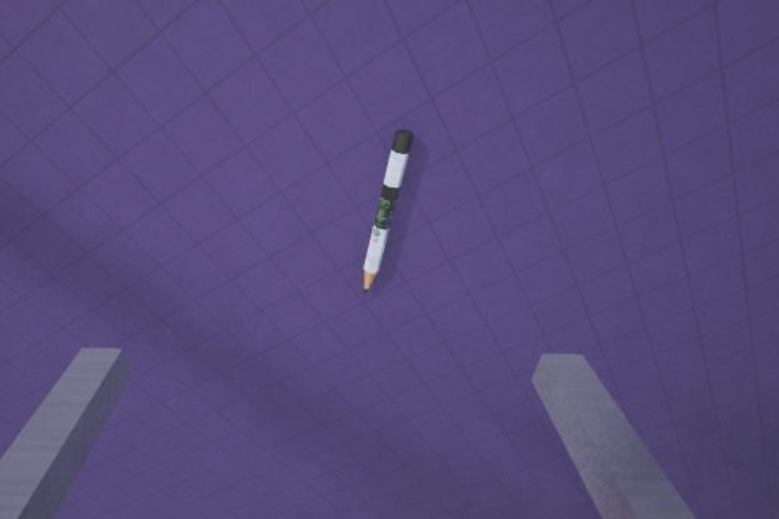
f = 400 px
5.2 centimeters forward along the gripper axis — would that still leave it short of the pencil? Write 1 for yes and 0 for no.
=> 1
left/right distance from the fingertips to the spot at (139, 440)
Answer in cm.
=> 14 to the left
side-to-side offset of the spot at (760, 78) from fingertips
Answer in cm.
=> 18 to the right
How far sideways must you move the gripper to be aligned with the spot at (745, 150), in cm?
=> 19 to the right
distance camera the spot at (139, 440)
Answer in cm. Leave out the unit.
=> 30
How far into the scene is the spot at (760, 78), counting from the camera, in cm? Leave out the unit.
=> 17
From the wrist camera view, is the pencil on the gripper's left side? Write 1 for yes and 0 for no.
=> 0
